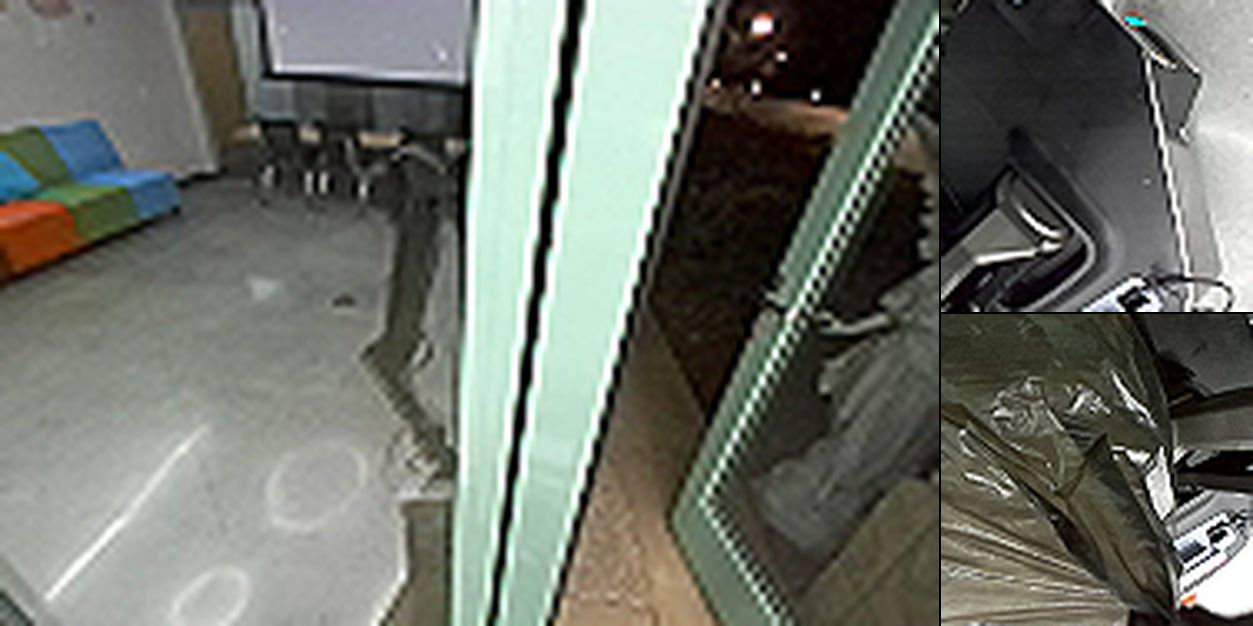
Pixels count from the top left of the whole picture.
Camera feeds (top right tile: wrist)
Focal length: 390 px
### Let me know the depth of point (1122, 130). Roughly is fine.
approx. 20 in

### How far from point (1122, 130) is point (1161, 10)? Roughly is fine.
approx. 15 in

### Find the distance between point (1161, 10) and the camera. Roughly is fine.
approx. 31 in

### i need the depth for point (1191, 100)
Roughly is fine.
approx. 23 in

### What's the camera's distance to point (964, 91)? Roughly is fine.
approx. 24 in

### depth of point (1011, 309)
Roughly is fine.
approx. 23 in

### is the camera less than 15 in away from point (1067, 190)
no

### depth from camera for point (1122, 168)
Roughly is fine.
approx. 21 in

